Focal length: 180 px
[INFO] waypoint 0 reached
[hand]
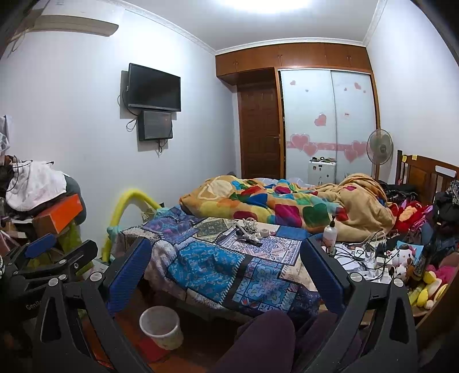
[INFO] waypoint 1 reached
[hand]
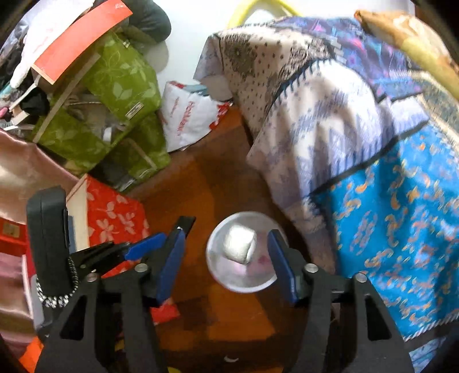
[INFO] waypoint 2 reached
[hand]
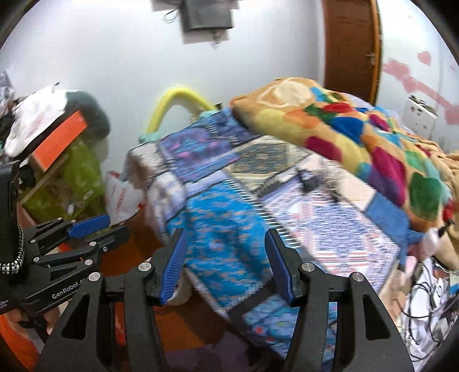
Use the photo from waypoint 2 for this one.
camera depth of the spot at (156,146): 57 cm.
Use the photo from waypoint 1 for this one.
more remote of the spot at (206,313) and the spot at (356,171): The spot at (206,313).
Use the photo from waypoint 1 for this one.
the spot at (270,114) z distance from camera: 19 cm.
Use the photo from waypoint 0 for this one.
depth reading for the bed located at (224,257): 63 cm.
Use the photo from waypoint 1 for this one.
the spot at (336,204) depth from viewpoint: 15 cm.
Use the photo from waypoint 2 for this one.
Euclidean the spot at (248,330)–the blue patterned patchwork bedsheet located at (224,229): 23 cm.
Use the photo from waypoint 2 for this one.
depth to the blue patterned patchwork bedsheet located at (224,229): 36 cm.
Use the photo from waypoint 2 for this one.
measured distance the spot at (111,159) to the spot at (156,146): 73 cm.
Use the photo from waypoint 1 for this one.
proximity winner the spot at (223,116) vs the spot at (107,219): The spot at (107,219).
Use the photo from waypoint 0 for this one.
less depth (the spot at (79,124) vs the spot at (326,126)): The spot at (79,124).
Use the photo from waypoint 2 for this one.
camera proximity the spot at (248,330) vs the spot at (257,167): The spot at (248,330).
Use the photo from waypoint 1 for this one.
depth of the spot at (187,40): 63 cm.
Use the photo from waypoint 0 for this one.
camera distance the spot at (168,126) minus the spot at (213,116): -95 cm.
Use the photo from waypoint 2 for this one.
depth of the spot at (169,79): 102 cm.
